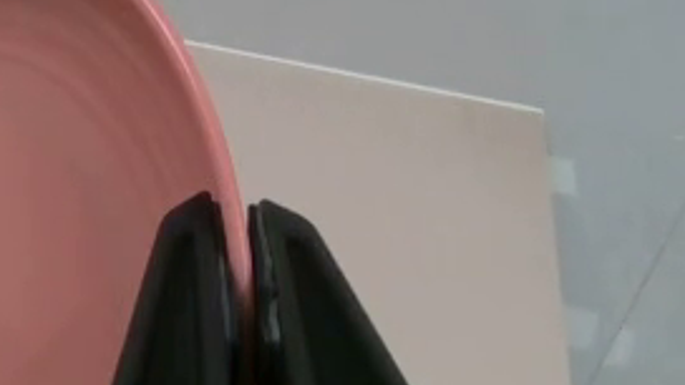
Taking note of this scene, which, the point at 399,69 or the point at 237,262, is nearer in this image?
the point at 237,262

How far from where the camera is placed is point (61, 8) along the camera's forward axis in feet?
0.483

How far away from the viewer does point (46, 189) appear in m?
0.150

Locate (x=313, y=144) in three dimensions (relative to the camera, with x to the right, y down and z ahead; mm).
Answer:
(-29, -41, 751)

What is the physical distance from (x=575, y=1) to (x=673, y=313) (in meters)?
0.401

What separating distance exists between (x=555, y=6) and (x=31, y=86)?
0.768 metres

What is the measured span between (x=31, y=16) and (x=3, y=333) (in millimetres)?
62

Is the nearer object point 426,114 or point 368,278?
point 368,278

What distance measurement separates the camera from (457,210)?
0.697 m

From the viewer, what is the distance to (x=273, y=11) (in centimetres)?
90.1

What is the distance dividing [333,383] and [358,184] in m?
0.615

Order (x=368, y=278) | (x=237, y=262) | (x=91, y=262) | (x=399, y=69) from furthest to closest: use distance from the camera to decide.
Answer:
(x=399, y=69)
(x=368, y=278)
(x=91, y=262)
(x=237, y=262)

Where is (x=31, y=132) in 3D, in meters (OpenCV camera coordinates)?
(-0.060, -0.012, 0.152)

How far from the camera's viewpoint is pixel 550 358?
1.849ft

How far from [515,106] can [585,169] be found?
5.04 inches

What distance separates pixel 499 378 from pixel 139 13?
0.455 m

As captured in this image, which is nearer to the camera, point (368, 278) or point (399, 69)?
point (368, 278)

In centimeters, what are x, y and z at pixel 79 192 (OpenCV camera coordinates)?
(-4.9, 0.0, 14.7)

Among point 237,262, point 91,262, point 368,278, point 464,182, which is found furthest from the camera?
point 464,182

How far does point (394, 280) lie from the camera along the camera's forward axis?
0.605 metres

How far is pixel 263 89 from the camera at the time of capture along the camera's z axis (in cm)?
82.8

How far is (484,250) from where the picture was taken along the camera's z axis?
655 mm

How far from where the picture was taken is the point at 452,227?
2.212 ft
